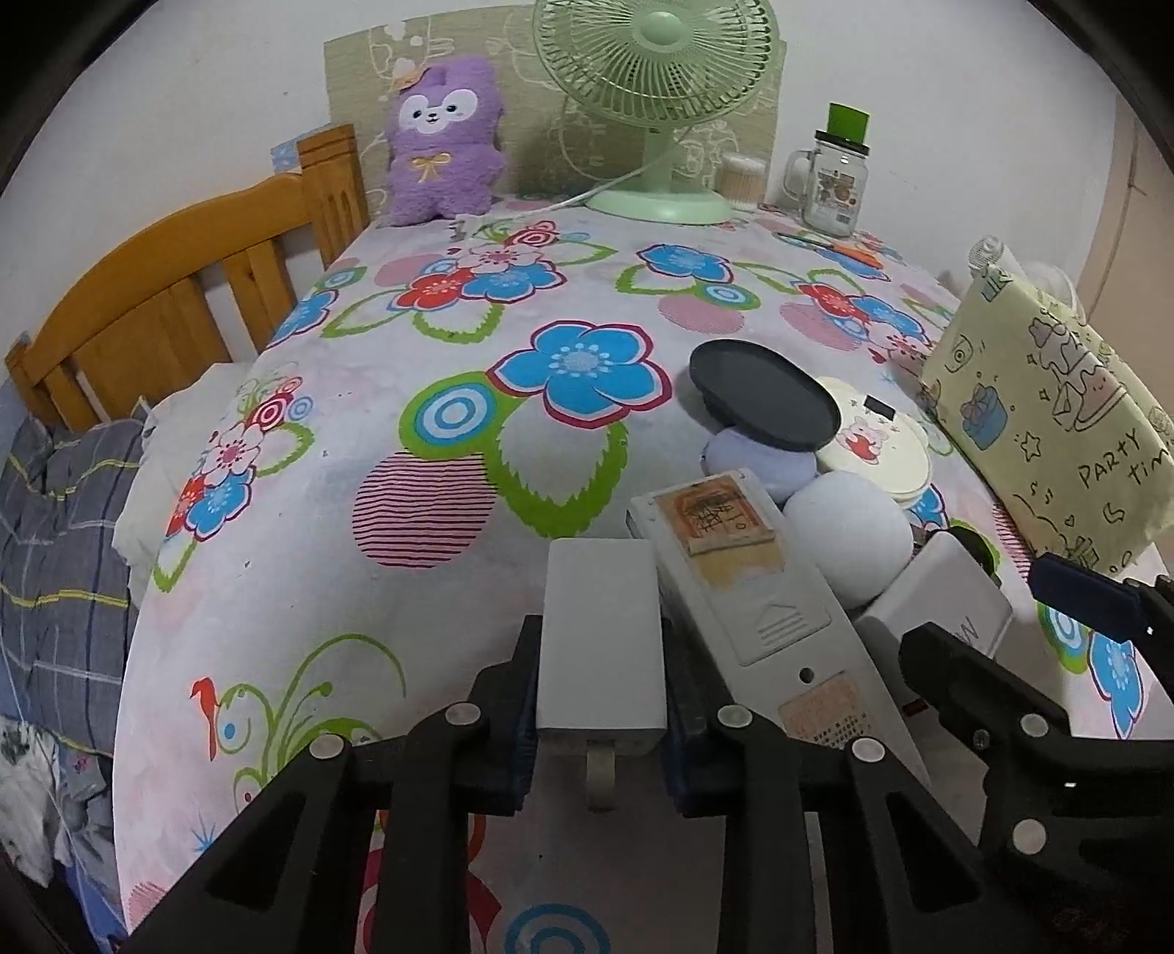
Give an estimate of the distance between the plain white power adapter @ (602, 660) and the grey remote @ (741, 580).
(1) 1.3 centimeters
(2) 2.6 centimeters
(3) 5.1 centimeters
3

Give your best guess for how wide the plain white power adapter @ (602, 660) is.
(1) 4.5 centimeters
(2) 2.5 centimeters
2

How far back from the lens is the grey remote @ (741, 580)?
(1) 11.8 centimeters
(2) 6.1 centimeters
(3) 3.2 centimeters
1

